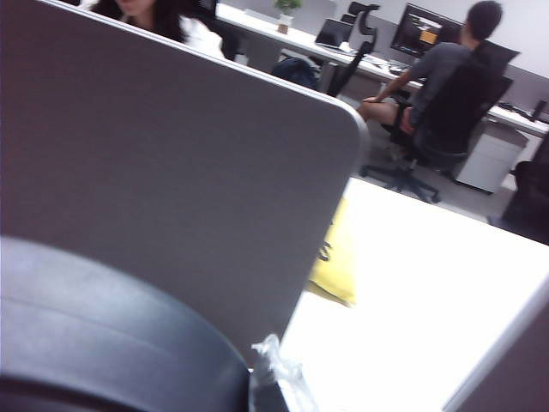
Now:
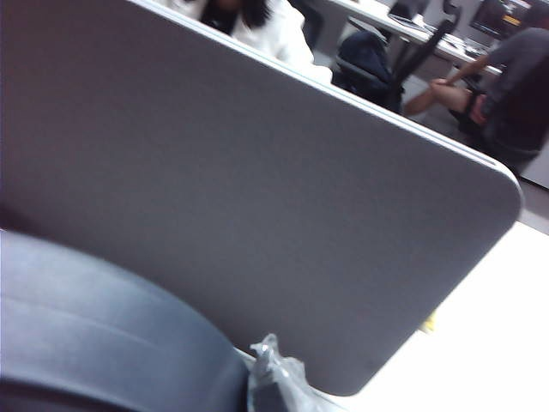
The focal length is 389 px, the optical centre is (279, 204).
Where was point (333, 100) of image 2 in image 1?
[185, 60]
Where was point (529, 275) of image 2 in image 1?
[450, 250]
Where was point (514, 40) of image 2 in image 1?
[428, 54]
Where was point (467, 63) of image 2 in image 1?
[391, 80]
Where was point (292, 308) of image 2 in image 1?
[193, 277]
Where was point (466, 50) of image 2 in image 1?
[390, 69]
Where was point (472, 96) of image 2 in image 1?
[399, 109]
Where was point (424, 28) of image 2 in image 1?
[350, 53]
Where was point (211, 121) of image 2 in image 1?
[81, 94]
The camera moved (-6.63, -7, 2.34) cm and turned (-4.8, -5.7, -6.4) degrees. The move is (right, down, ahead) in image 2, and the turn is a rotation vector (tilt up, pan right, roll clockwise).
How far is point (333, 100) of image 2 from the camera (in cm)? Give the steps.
Same point in image 1: (185, 60)
Lens distortion: small
Corrected for the turn = (185, 60) rotated by (4.8, 5.7, 6.4) degrees = (241, 17)
Disparity in x = 241 - 333 = -92 px
Pixels from centre = 241 - 279 = -38 px
Depth = (focal length * move right - pixels from centre * move ahead) / disparity = (389 * (-6.63) - (-38) * 2.34) / (-92) = (-2579.07 - (-88.92)) / (-92) = -2490.15 / (-92) = 27.1 cm
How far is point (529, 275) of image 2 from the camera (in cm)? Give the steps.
Same point in image 1: (450, 250)
Lens distortion: small
Corrected for the turn = (450, 250) rotated by (4.8, 5.7, 6.4) degrees = (492, 240)
Disparity in x = 492 - 529 = -37 px
Pixels from centre = 492 - 279 = 213 px
Depth = (focal length * move right - pixels from centre * move ahead) / disparity = (389 * (-6.63) - 213 * 2.34) / (-37) = (-2579.07 - 498.42) / (-37) = -3077.49 / (-37) = 83.2 cm
